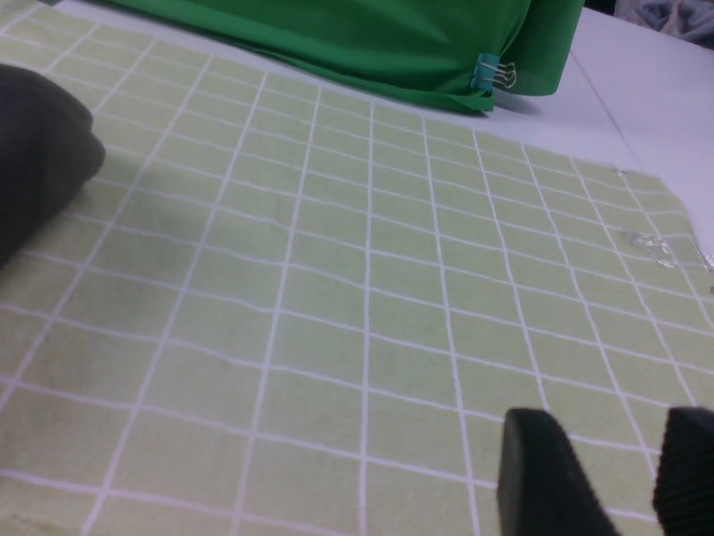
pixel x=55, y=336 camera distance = 29cm
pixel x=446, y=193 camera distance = 51cm
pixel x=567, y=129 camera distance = 70cm
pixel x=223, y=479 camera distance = 26cm
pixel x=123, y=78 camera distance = 52cm
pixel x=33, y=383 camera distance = 27cm
